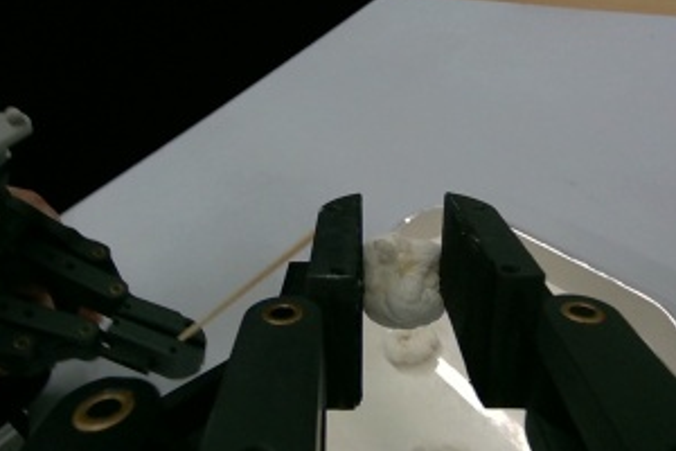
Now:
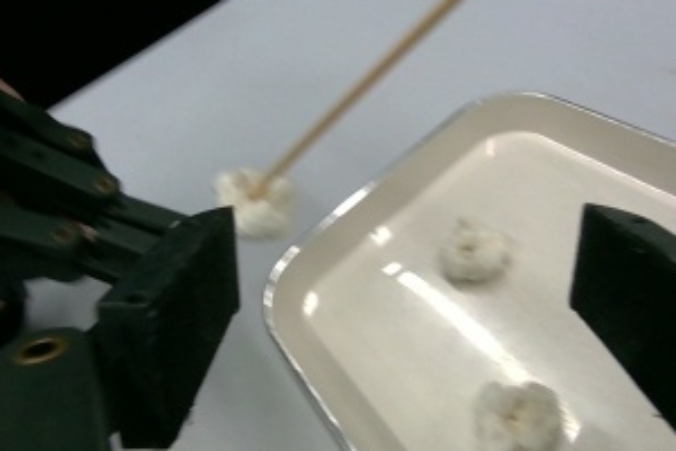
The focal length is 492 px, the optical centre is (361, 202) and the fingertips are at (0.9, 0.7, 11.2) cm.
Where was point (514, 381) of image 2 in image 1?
[434, 445]
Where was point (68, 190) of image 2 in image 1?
[90, 292]
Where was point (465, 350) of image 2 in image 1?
[401, 421]
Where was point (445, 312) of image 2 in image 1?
[388, 390]
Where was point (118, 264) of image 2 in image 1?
[123, 349]
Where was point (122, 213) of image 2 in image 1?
[128, 311]
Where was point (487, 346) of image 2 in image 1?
[417, 416]
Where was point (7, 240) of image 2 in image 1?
[48, 333]
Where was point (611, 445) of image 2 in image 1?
out of view
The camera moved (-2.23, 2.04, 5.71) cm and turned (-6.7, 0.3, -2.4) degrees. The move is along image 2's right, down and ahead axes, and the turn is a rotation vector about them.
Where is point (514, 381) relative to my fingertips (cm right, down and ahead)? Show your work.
Same point in image 1: (434, 445)
Lens distortion: small
With the camera's turn undone = (434, 445) rotated by (6.7, -0.3, 2.4) degrees = (419, 380)
Shift in x = 419 - 514 = -95 px
Pixels from centre = 419 - 361 = 58 px
Depth = (focal length · move right - pixels from centre · move ahead) / shift = (492 · (-2.23) - 58 · 5.71) / (-95) = (-1097.16 - 331.18) / (-95) = -1428.34 / (-95) = 15.0 cm
Right of the camera = (x - centre x) · depth / focal length = (514 - 361) · 15.0 / 492 = 4.7 cm
Down from the camera = (y - centre y) · depth / focal length = (381 - 202) · 15.0 / 492 = 5.5 cm
Offset = (right, down, depth) - fingertips = (4.7, 5.5, 15.0) - (0.9, 0.7, 11.2) = (3.8, 4.8, 3.8) cm
Between the fingers? no
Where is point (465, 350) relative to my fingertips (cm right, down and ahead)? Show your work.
Same point in image 1: (401, 421)
Lens distortion: small
With the camera's turn undone = (401, 421) rotated by (6.7, -0.3, 2.4) degrees = (389, 356)
Shift in x = 389 - 465 = -76 px
Pixels from centre = 389 - 361 = 28 px
Depth = (focal length · move right - pixels from centre · move ahead) / shift = (492 · (-2.23) - 28 · 5.71) / (-76) = (-1097.16 - 159.88) / (-76) = -1257.04 / (-76) = 16.5 cm
Right of the camera = (x - centre x) · depth / focal length = (465 - 361) · 16.5 / 492 = 3.5 cm
Down from the camera = (y - centre y) · depth / focal length = (350 - 202) · 16.5 / 492 = 5.0 cm
Offset = (right, down, depth) - fingertips = (3.5, 5.0, 16.5) - (0.9, 0.7, 11.2) = (2.6, 4.3, 5.3) cm
Between the fingers? no
